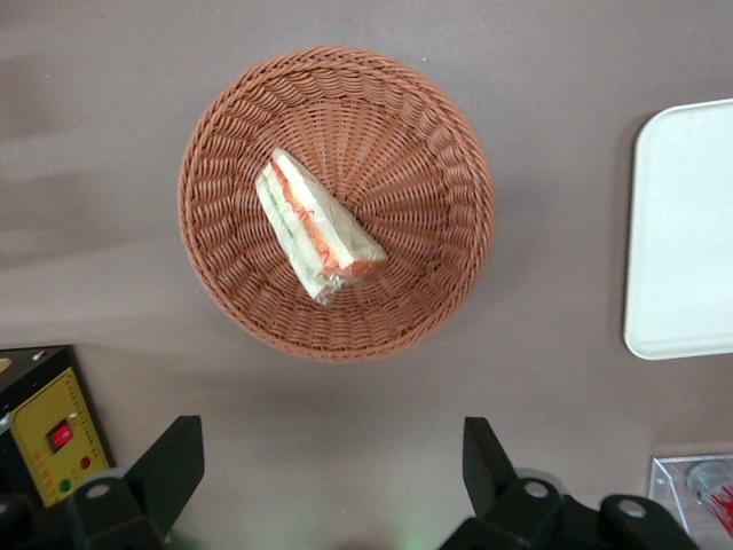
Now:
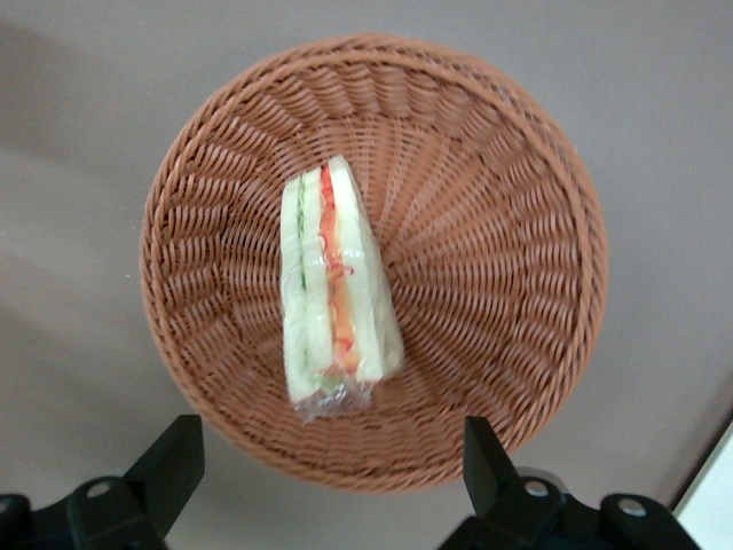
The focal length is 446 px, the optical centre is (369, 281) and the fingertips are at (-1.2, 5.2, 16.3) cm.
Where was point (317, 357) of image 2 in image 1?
[314, 267]
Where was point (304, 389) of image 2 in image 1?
[315, 289]
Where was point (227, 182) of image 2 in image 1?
[221, 201]
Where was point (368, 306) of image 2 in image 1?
[328, 226]
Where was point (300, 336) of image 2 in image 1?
[300, 262]
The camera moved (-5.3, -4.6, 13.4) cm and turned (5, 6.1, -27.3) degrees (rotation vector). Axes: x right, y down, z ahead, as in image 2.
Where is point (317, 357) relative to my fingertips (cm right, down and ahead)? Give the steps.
In image 1: (314, 267)
Lens distortion: small
Corrected for the turn = (314, 267) rotated by (-5, -6.1, 27.3) degrees = (271, 269)
Disparity in y = 269 − 357 = -88 px
Pixels from centre = 269 − 281 = -12 px
Depth = (focal length × move down − pixels from centre × move ahead) ÷ disparity = (446 × (-4.6) − (-12) × 13.4) ÷ (-88) = (-2051.6 − (-160.8)) ÷ (-88) = -1890.8 ÷ (-88) = 21.5 cm
Right of the camera = (x − centre x) × depth ÷ focal length = (317 − 369) × 21.5 ÷ 446 = -2.5 cm
Down from the camera = (y − centre y) × depth ÷ focal length = (357 − 281) × 21.5 ÷ 446 = 3.7 cm
From the fingertips = (right, down, depth) − fingertips = (-2.5, 3.7, 21.5) − (-1.2, 5.2, 16.3) = (-1.3, -1.5, 5.2) cm
Between the fingers? no
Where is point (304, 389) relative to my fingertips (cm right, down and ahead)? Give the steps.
In image 1: (315, 289)
Lens distortion: small
Corrected for the turn = (315, 289) rotated by (-5, -6.1, 27.3) degrees = (261, 290)
Disparity in y = 290 − 389 = -99 px
Pixels from centre = 290 − 281 = 9 px
Depth = (focal length × move down − pixels from centre × move ahead) ÷ disparity = (446 × (-4.6) − 9 × 13.4) ÷ (-99) = (-2051.6 − 120.6) ÷ (-99) = -2172.2 ÷ (-99) = 21.9 cm
Right of the camera = (x − centre x) × depth ÷ focal length = (304 − 369) × 21.9 ÷ 446 = -3.2 cm
Down from the camera = (y − centre y) × depth ÷ focal length = (389 − 281) × 21.9 ÷ 446 = 5.3 cm
From the fingertips = (right, down, depth) − fingertips = (-3.2, 5.3, 21.9) − (-1.2, 5.2, 16.3) = (-2.0, 0.1, 5.6) cm
Between the fingers? no
